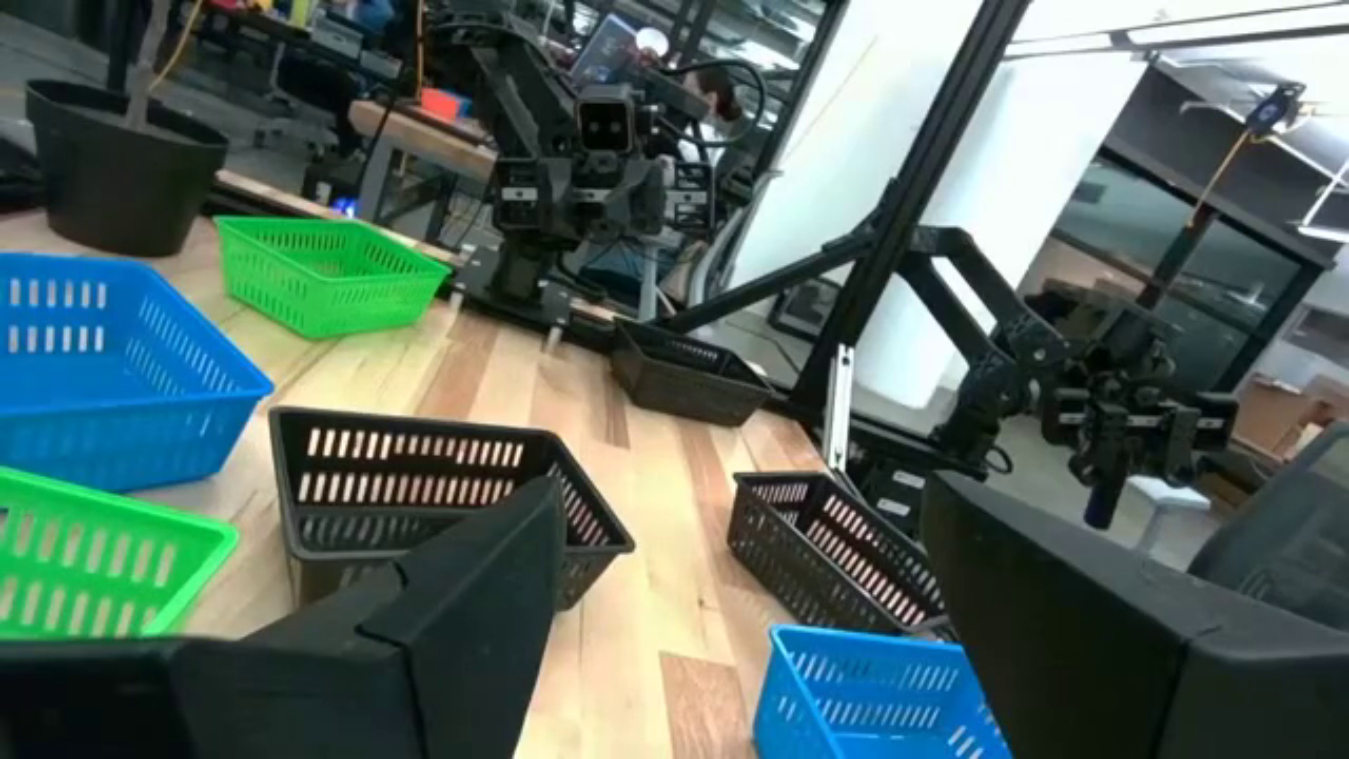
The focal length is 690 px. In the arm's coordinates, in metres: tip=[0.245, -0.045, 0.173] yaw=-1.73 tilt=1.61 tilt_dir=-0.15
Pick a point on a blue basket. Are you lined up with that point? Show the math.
Blue basket: at (91, 382)
Spot straight below the gripper: below the picture
Error right in the picture ≈ -0.282 m
Error up in the picture ≈ 0.254 m
Picture right, in the arm's axes = (cos(yaw), sin(yaw)) = (cos(-1.73), sin(-1.73)) = (-0.159, -0.987)
Picture up, in the arm's axes = (-sin(yaw), cos(yaw)) = (0.987, -0.159)
Move = error right × picture right + error up × picture up = -0.282 × (-0.159, -0.987) + 0.254 × (0.987, -0.159) = (0.296, 0.238) m
Goal = tip + move = (0.245, -0.045) + (0.296, 0.238) = (0.541, 0.193) m
Distance to move = √(0.296² + 0.238²) = 0.380 m
Lined up (within 0.02 m)? 0.380 ≥ 0.02, so no
